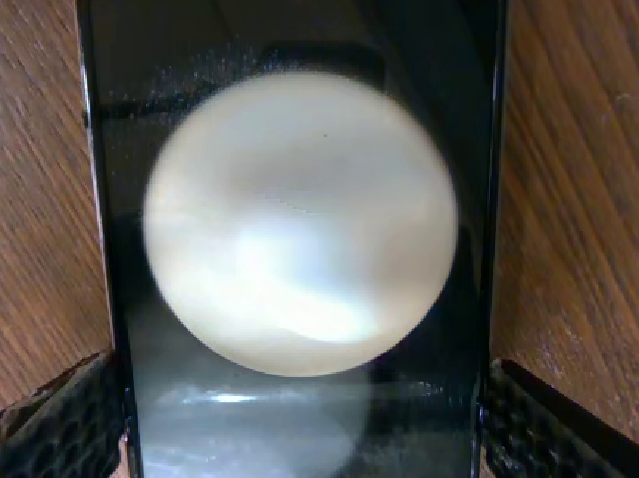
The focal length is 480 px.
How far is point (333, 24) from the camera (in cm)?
8.1
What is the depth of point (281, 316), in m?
0.09
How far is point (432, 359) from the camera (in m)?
0.09
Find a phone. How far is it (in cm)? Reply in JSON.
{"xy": [362, 22], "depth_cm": 8.1}
